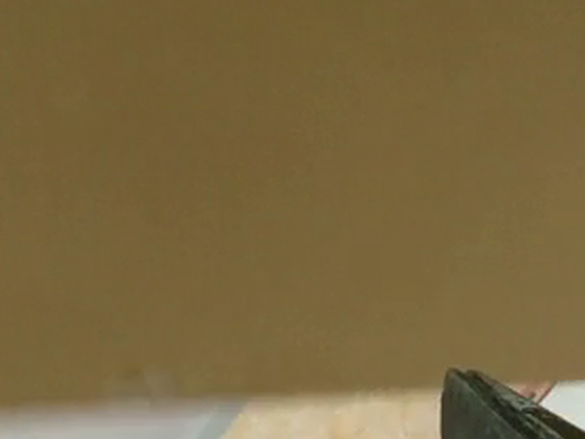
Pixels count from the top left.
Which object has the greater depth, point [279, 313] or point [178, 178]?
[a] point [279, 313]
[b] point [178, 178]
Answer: a
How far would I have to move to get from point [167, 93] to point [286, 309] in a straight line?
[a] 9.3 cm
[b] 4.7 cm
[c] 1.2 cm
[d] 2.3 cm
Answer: a
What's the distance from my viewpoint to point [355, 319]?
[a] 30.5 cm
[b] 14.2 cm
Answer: a
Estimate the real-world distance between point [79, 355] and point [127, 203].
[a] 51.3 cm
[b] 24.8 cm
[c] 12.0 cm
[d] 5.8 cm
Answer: d
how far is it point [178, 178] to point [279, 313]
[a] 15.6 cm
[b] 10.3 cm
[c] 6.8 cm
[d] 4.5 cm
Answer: c
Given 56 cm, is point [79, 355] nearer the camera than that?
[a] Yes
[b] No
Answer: a
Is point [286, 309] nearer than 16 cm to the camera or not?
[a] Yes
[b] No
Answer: b
